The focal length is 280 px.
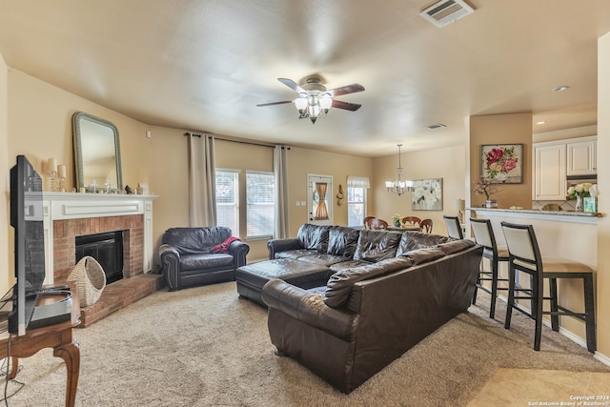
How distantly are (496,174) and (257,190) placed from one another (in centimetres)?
448

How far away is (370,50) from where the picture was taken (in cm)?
248

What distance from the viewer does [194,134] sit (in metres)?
5.33

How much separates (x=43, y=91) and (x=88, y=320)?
255 centimetres

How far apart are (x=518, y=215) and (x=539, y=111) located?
76.4 inches

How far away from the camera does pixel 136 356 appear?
2428 mm

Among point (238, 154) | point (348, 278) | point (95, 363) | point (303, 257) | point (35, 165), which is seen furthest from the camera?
point (238, 154)

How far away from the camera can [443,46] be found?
2432mm

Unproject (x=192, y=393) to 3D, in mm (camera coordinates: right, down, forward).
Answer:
(-774, 1299, 1935)

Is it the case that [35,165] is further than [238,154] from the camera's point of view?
No

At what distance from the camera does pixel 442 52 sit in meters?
2.55

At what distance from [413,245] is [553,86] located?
2454mm

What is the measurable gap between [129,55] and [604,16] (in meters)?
3.80

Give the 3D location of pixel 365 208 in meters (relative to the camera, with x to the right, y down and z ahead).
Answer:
(1.89, 0.15, 8.83)

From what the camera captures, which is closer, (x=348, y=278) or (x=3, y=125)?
(x=348, y=278)

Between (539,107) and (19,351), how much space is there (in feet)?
18.9

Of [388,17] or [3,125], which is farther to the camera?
[3,125]

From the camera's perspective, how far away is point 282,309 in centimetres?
223

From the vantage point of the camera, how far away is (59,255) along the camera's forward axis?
3.21 metres

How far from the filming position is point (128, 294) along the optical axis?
362 centimetres

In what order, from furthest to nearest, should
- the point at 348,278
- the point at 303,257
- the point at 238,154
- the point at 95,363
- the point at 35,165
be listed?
the point at 238,154 > the point at 303,257 > the point at 35,165 > the point at 95,363 > the point at 348,278

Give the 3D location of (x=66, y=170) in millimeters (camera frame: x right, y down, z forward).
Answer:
(-2873, -401, 3398)

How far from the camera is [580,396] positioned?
1876mm
